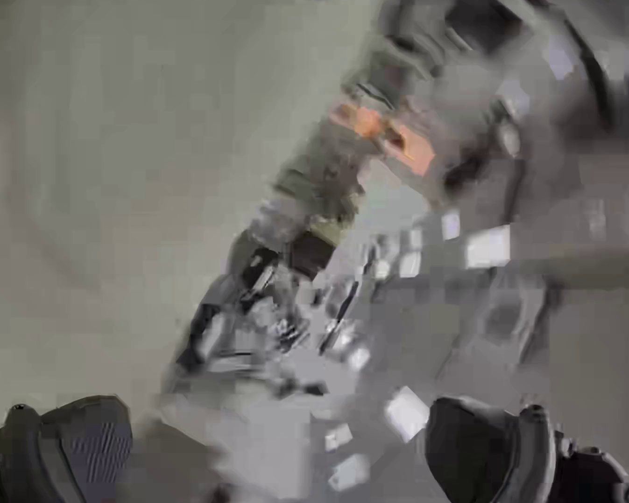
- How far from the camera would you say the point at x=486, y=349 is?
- About 280.7 cm
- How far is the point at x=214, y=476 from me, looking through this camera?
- About 70.8 cm
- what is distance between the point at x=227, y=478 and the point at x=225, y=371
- About 109.7 cm
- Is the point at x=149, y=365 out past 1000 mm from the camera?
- No
